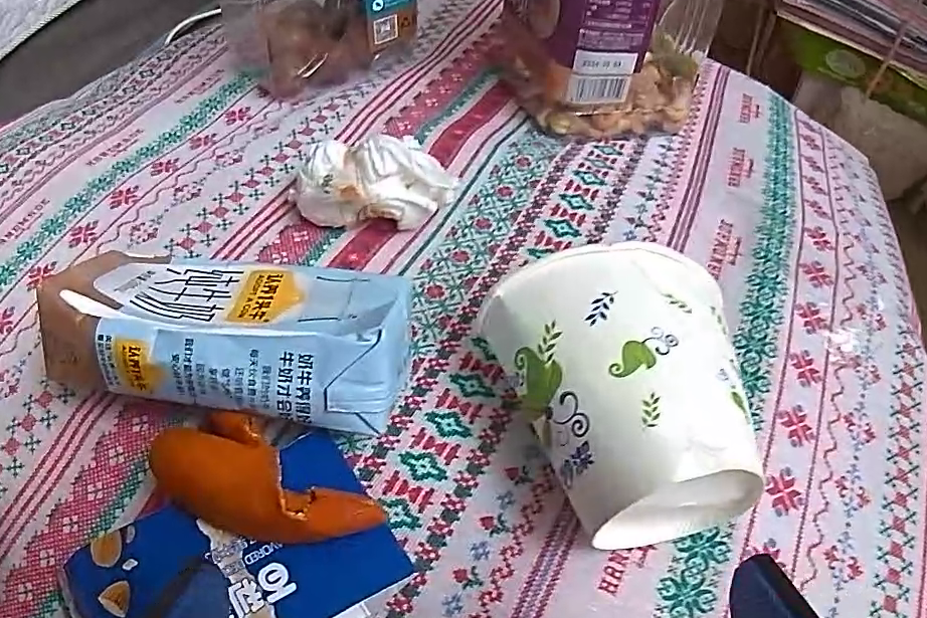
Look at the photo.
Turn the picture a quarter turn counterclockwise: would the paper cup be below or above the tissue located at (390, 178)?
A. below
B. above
B.
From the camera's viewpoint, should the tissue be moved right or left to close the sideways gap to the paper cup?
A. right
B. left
A.
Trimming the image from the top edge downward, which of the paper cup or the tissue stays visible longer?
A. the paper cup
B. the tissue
A.
